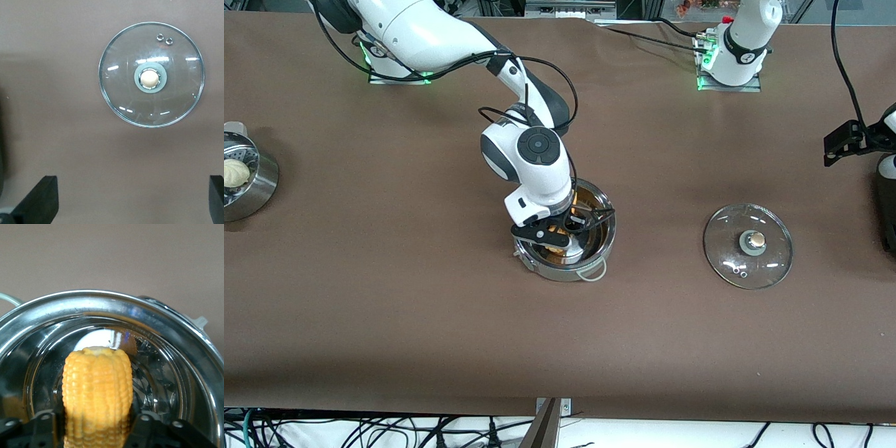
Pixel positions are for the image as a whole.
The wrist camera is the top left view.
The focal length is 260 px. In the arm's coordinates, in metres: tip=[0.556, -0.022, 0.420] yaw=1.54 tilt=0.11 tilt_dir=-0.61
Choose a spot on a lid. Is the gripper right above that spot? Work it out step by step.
Lid: at (152, 74)
Where the gripper would land: (156, 81)
Gap right in the image ≈ -0.008 m
Gap up in the image ≈ 0.015 m
Image right, in the arm's axes = (cos(yaw), sin(yaw)) = (cos(1.54), sin(1.54)) = (0.031, 1.000)
Image up, in the arm's axes = (-sin(yaw), cos(yaw)) = (-1.000, 0.031)
Move = gap right · image right + gap up · image up = -0.008 · (0.031, 1.000) + 0.015 · (-1.000, 0.031) = (-0.015, -0.008) m
Goal = tip + move = (0.556, -0.022) + (-0.015, -0.008) = (0.541, -0.030) m
Length of the move = √((-0.015)² + (-0.008)²) = 0.017 m
Lined up (within 0.02 m)? 0.017 < 0.02, so yes
